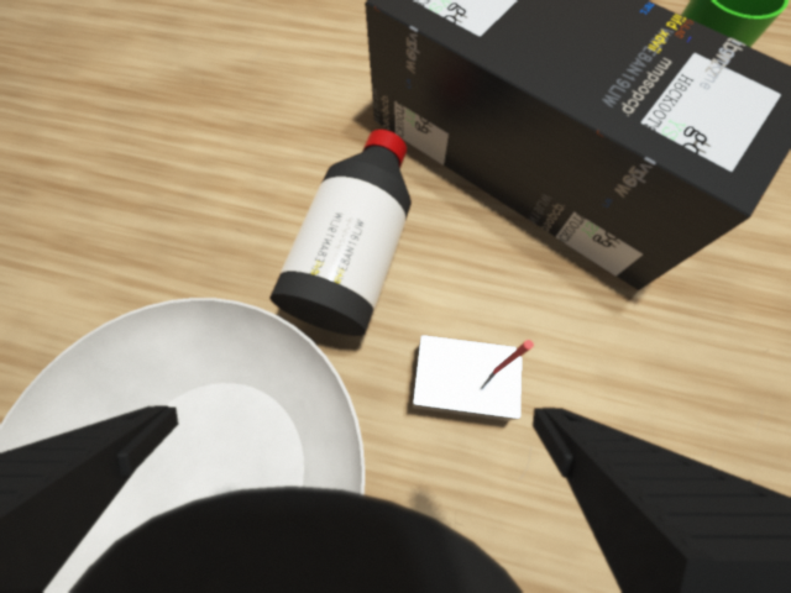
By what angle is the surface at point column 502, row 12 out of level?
0 degrees
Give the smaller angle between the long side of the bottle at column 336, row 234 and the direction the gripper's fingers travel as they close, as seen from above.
73 degrees
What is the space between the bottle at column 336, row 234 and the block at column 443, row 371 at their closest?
3.3 cm
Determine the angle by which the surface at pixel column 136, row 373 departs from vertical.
42 degrees
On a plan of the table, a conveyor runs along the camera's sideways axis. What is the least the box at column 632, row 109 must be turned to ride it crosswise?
49 degrees
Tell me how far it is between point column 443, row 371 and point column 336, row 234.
10.3 cm
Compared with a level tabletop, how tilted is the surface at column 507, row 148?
90 degrees
